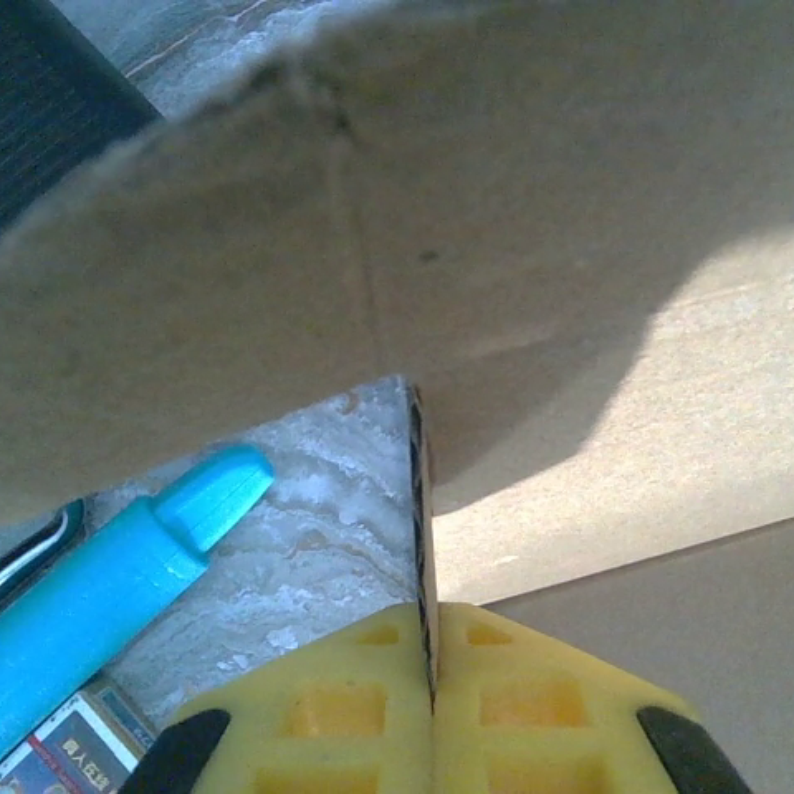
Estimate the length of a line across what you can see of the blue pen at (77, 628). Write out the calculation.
Actual size ≈ 3.3 cm
Endpoints: (38, 581), (107, 664)
Size in pixels = √((107 - 38)² + (664 - 581)²) = 108 px
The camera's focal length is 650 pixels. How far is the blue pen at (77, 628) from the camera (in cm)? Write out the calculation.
Distance from the camera = focal length × actual size / size in pixels = 650 × 3.3 / 108 = 19.9 cm
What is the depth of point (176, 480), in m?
0.210
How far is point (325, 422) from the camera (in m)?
0.233
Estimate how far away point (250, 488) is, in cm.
20.7
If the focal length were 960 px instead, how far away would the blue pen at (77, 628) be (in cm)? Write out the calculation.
Distance from the camera = focal length × actual size / size in pixels = 960 × 3.3 / 108 = 29.3 cm
